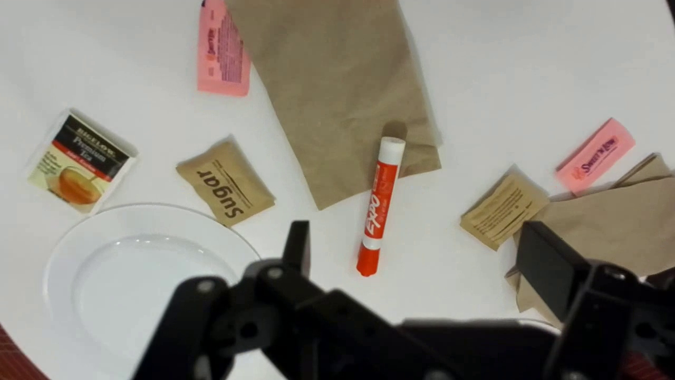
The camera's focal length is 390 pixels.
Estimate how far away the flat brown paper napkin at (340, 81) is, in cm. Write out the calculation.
Physical size ≈ 10.9 cm
Endpoints: (272, 105), (415, 55)
Size in pixels = √((415 − 272)² + (105 − 55)²) = 151 px
Distance from the camera = focal length × physical size / size in pixels = 390 × 10.9 / 151 = 28.2 cm
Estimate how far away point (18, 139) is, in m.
0.269
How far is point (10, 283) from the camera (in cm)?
30.8
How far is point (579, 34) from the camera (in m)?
0.286
